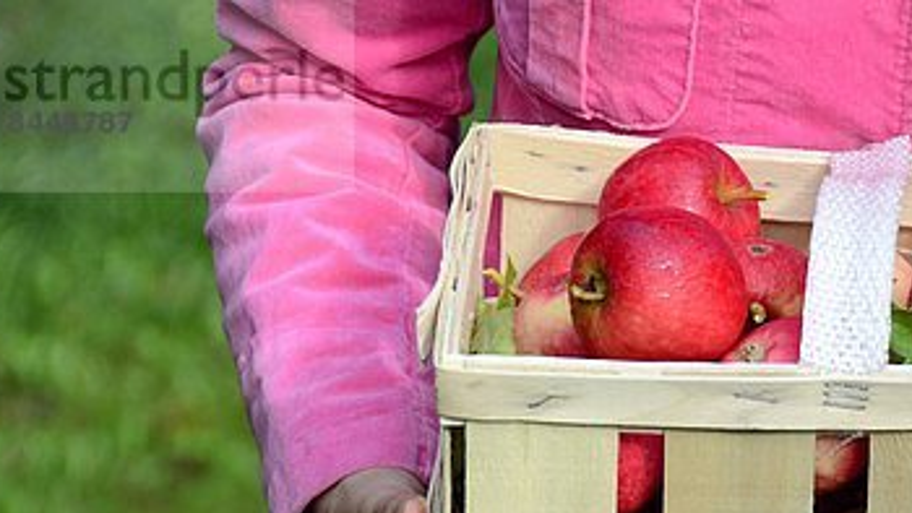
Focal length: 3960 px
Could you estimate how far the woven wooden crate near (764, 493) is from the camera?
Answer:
151.4cm
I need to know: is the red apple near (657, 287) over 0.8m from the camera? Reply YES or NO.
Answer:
YES
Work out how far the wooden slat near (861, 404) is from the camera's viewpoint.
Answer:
149.9cm
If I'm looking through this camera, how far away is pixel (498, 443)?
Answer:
151.4cm
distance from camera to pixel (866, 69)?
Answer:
170.2cm
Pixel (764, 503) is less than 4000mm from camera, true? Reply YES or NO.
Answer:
YES
